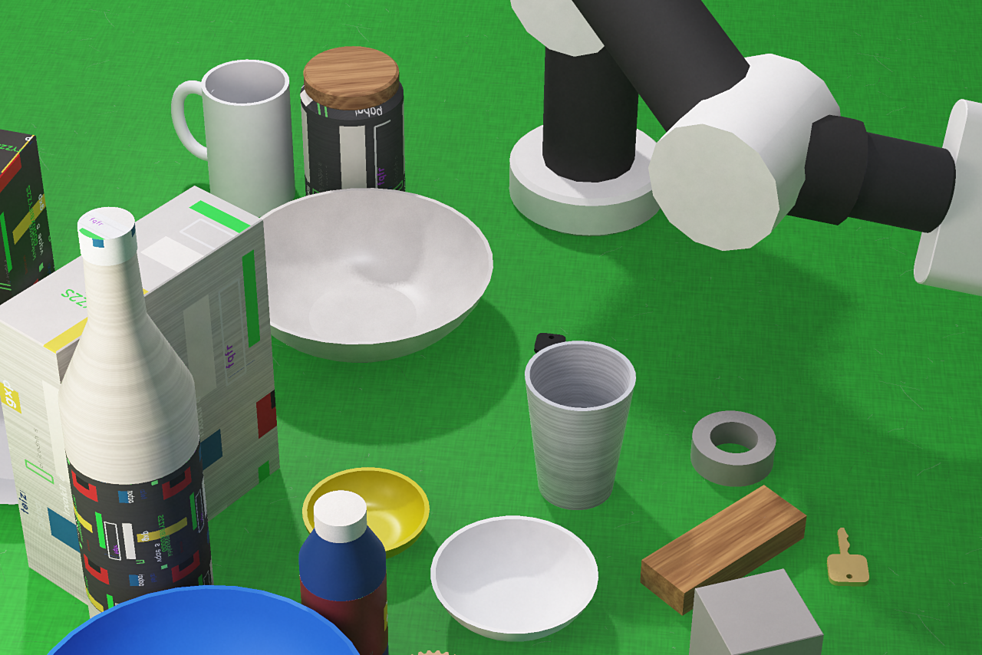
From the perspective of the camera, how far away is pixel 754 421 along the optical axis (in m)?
1.468

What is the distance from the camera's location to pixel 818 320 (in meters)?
1.588

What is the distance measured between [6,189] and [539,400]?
16.33 inches

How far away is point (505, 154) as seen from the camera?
175.6 centimetres

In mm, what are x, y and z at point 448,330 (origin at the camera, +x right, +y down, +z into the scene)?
(-29, 2, 1511)

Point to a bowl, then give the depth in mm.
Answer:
[514,577], 1370 mm

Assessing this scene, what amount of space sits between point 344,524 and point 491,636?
0.131 metres

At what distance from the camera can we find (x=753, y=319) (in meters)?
1.588

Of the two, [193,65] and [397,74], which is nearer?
[397,74]

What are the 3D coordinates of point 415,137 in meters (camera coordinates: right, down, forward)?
(-0.061, -0.154, 1.775)

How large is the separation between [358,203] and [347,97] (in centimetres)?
8.0

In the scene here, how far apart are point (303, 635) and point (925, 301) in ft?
1.906

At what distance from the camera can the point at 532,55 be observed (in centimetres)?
187.8

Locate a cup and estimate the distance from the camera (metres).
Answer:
[575,434], 1.375 metres

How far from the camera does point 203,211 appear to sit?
4.385 ft

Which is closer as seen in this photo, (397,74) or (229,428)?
(229,428)

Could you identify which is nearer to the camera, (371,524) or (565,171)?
(371,524)

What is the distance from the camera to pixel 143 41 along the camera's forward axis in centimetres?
189.1

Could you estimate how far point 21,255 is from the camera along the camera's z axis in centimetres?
155.1
